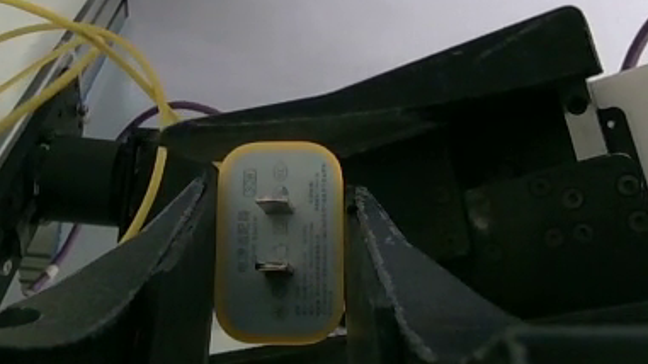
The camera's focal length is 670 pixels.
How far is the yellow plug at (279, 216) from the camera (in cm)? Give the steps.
True size ≈ 4.2 cm
Opposite edges: (279, 142), (279, 344)
Size in pixels = 344 − 142 = 202 px
Distance from the camera = focal length × true size ÷ size in pixels = 670 × 4.2 ÷ 202 = 13.9 cm
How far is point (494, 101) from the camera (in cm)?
18.8
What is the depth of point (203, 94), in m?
0.795
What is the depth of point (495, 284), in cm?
18.9
